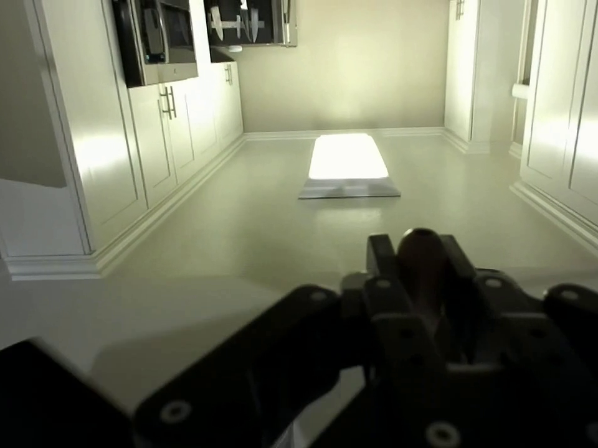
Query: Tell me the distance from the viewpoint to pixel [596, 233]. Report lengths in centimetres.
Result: 187.4
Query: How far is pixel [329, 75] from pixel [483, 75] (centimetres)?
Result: 147.9
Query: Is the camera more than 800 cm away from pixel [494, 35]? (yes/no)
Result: no
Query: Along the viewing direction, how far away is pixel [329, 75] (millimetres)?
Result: 4537
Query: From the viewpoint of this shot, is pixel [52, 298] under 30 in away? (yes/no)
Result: no
